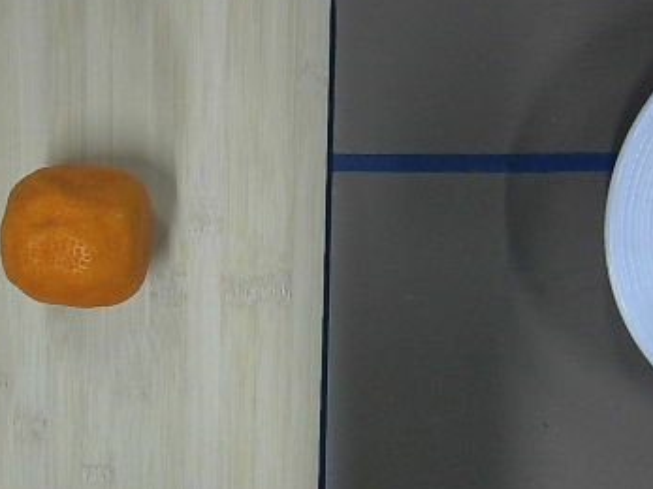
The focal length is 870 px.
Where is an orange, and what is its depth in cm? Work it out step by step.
Location: (79, 236)
Opposite edges: (0, 236), (153, 236)
Size in pixels = 153 - 0 = 153 px
True size ~ 7.4 cm
Depth = focal length * true size / size in pixels = 870 * 7.4 / 153 = 42.1 cm
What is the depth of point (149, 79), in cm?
45.7
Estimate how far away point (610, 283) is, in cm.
47.4
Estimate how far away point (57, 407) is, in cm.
48.3
